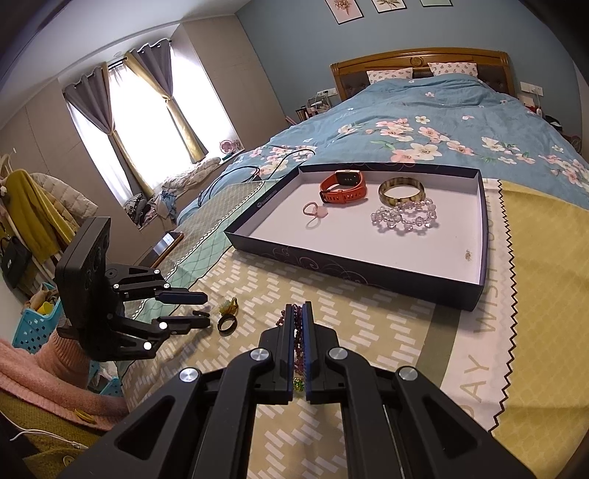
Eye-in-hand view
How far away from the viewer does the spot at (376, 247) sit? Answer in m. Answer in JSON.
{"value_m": 0.219}

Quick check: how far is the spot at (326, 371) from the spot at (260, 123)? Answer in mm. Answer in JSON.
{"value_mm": 2888}

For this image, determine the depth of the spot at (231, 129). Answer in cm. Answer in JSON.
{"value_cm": 221.2}

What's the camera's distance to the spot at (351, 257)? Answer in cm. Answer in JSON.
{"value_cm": 22.4}

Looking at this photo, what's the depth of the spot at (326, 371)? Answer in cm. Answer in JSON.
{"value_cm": 7.4}

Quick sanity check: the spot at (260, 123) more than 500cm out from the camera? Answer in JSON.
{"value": false}

